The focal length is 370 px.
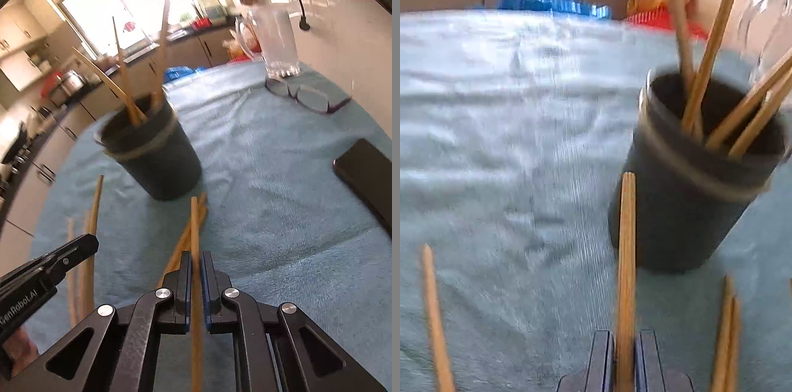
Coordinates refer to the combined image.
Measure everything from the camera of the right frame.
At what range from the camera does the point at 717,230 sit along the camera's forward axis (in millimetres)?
192

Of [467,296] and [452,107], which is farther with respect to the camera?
[452,107]

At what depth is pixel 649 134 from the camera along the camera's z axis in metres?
0.17

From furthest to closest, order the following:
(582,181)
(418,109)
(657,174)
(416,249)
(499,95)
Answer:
1. (499,95)
2. (418,109)
3. (582,181)
4. (416,249)
5. (657,174)

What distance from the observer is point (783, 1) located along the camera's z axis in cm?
38.2

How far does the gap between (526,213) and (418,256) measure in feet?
0.24

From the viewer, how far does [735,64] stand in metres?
0.49

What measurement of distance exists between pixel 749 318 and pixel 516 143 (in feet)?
0.68

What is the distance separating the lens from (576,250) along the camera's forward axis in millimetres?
220

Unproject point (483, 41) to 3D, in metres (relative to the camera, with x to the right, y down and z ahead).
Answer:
(-0.131, -0.182, 0.388)

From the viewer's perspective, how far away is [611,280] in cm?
21.1

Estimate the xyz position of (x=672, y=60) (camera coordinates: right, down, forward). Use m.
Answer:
(0.094, -0.177, 0.443)

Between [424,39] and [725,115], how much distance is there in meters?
0.36

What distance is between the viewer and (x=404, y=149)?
0.823 ft

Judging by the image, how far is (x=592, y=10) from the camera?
2.267 ft

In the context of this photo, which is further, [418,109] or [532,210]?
[418,109]

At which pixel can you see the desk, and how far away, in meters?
(418, 134), 0.264 meters

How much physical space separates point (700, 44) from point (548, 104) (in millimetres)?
316
